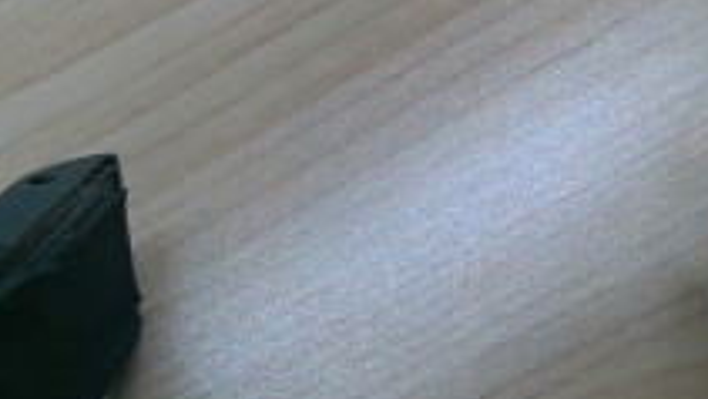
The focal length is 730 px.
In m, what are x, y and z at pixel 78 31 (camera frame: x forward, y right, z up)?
(0.125, -0.046, 0.028)

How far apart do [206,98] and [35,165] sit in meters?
0.028

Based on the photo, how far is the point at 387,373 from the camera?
0.330ft

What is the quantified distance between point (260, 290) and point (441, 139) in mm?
37

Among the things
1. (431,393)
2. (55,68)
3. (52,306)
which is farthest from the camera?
(55,68)

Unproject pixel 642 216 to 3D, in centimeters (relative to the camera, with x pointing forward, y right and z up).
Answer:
(10.9, 4.4, -0.3)

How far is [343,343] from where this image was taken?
0.336ft

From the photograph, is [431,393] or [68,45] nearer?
[431,393]

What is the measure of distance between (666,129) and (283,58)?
0.063 metres

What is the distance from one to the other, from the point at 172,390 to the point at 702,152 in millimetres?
88

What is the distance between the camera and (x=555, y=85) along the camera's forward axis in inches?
4.67

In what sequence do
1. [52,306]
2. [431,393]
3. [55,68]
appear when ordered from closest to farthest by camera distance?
[52,306] → [431,393] → [55,68]

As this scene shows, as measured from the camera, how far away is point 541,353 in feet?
0.332

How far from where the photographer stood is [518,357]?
101 millimetres

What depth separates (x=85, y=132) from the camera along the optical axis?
11.7cm

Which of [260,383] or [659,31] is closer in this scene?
[260,383]

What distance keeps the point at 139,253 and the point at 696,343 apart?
0.268 ft

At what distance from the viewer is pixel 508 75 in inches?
4.71

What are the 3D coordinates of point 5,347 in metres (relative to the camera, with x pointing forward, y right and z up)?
(0.064, -0.030, -0.013)

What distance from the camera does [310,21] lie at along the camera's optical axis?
12.5 centimetres

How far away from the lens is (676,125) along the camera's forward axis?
0.115 m

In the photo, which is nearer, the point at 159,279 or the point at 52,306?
the point at 52,306

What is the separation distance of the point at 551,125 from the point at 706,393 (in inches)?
1.80
